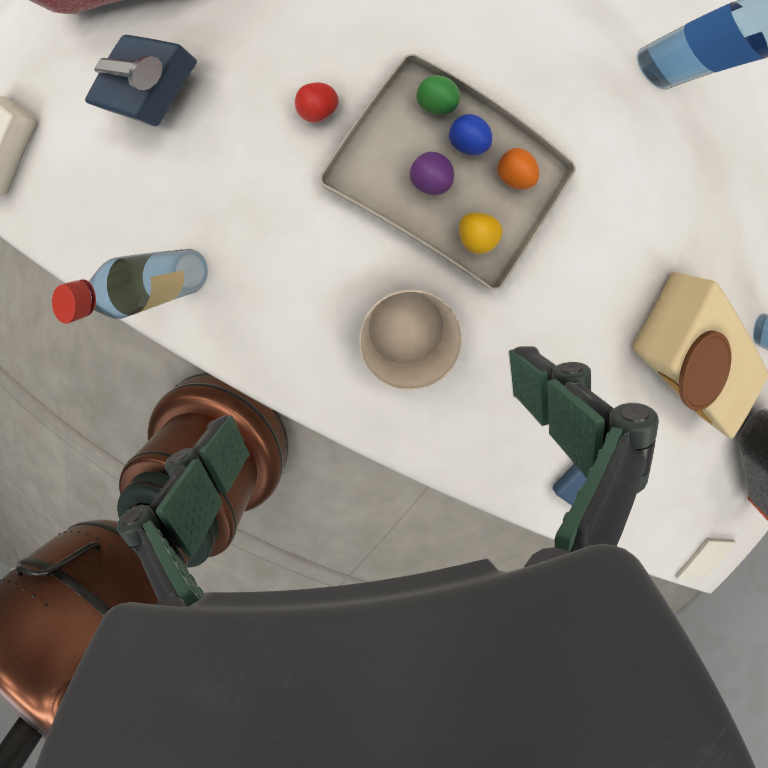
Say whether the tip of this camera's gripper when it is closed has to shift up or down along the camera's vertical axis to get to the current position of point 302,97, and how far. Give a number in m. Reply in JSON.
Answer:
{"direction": "up", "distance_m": 0.282}

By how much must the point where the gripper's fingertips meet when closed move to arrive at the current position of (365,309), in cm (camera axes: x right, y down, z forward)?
(-1.4, -9.1, 21.3)

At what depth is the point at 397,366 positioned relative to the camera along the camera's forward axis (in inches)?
15.60

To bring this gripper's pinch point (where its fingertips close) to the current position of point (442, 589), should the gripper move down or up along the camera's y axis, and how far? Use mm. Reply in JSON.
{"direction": "down", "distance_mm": 18}

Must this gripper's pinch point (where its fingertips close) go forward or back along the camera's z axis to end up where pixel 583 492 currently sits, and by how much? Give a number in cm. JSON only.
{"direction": "back", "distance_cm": 9.9}

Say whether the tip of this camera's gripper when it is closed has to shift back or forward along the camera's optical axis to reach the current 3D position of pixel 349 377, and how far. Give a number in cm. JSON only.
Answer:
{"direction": "forward", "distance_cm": 24.2}

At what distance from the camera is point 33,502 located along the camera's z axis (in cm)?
147.1

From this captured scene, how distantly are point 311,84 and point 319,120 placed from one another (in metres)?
0.04

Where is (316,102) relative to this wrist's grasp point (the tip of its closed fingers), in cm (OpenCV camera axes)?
(-5.7, -27.6, 9.2)

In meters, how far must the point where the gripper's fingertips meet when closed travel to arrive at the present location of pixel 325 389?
0.26

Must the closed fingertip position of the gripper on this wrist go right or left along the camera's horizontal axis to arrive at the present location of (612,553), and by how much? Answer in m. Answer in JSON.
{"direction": "right", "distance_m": 0.037}

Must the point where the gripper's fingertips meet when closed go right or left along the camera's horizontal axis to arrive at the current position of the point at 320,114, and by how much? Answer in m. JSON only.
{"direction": "left", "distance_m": 0.055}

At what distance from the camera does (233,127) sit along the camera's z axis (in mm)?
298

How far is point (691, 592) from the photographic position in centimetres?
209.4

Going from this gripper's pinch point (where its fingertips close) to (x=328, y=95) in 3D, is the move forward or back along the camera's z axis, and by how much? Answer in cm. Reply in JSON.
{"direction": "forward", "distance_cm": 9.5}

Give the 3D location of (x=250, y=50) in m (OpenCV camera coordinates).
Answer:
(-0.150, -0.375, 0.260)

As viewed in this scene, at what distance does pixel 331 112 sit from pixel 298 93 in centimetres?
3.9

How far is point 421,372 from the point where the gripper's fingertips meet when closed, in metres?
0.22

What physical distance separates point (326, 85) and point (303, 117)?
41 mm

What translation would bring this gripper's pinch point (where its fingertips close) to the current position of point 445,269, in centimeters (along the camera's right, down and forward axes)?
(7.2, -13.3, 19.8)
